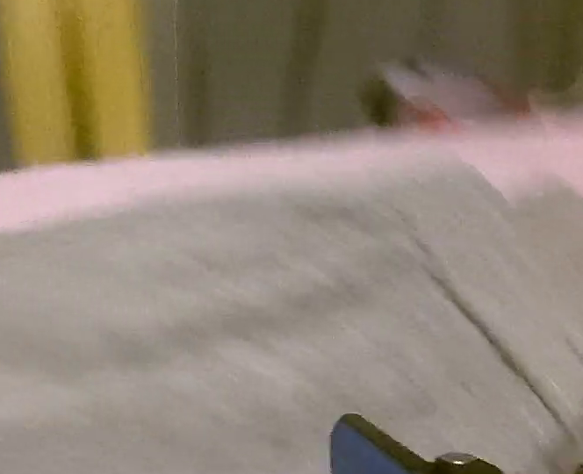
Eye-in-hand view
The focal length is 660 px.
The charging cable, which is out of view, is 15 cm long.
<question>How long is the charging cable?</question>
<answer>15 cm</answer>
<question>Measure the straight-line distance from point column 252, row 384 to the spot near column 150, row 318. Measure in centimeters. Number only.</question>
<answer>5.7</answer>
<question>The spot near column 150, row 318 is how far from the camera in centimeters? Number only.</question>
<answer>28.6</answer>
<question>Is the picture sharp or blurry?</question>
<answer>The picture is blurry, with smeared edges and little fine detail.</answer>
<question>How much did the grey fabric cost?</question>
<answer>I can't tell what the grey fabric cost from a photo.</answer>
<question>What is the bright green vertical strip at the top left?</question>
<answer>The vertical strip at the top left is yellow, not green.</answer>
